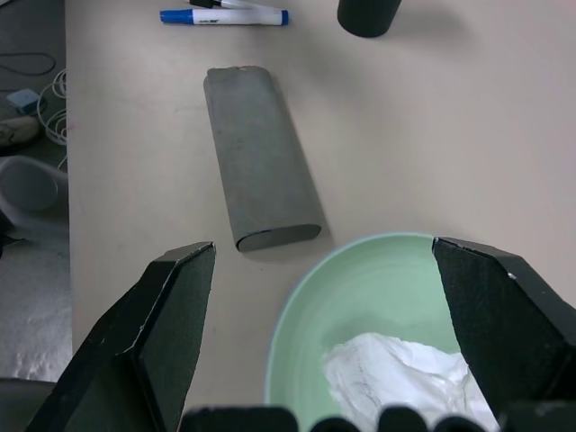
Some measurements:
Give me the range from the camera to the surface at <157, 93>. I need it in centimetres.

27.8 centimetres

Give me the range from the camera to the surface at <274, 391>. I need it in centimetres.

18.5 centimetres

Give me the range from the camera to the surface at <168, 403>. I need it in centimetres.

6.8 centimetres

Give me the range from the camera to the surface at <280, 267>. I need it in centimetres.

22.3 centimetres

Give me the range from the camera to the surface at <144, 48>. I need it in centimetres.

30.1 centimetres

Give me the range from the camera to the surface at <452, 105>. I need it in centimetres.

30.5 centimetres

